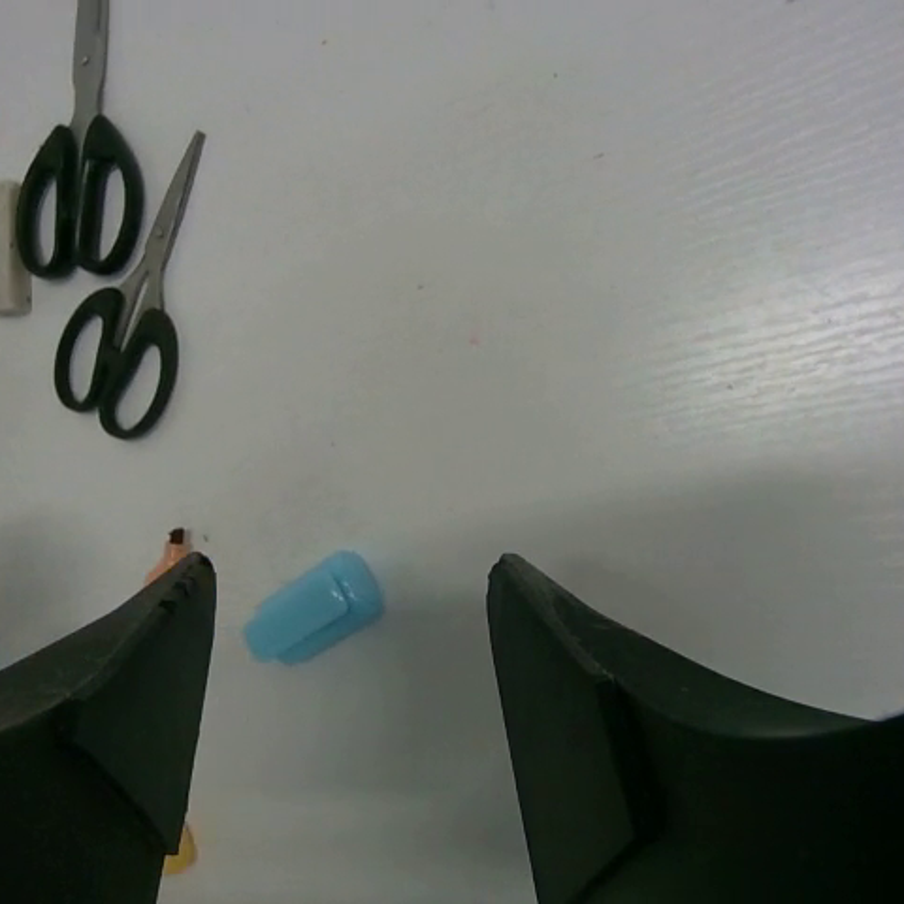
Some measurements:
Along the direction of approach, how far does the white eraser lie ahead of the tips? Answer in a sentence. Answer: The white eraser lies ahead of the gripper tips, along the gripper axis, by 17.7 cm.
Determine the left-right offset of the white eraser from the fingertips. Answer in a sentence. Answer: With respect to the gripper tips, the lateral displacement of the white eraser is 14.4 cm left.
